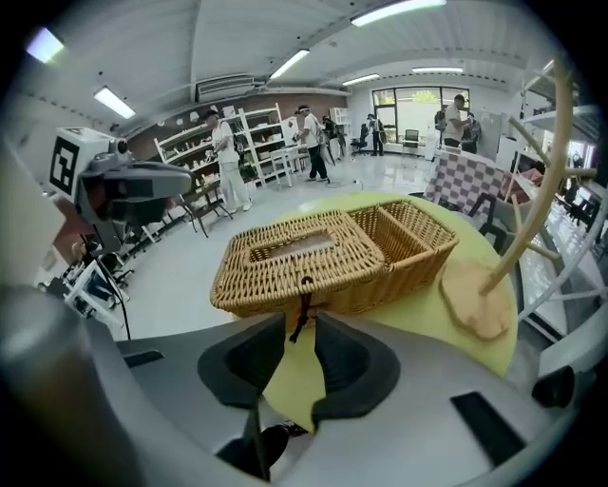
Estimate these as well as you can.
<question>How far into the scene is the spot at (419, 178), counting from the camera? [meters]</question>
<answer>It's roughly 2.33 meters from the lens.</answer>
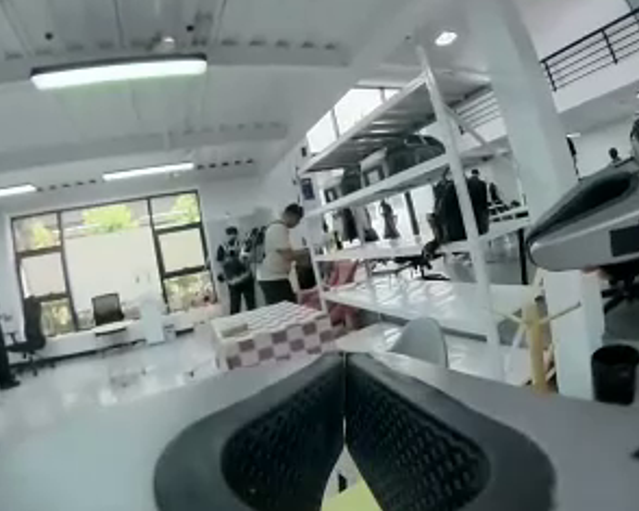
<question>How far into the scene is the spot at (222, 77), counting from the camera? [meters]</question>
<answer>It's roughly 2.84 meters from the lens.</answer>
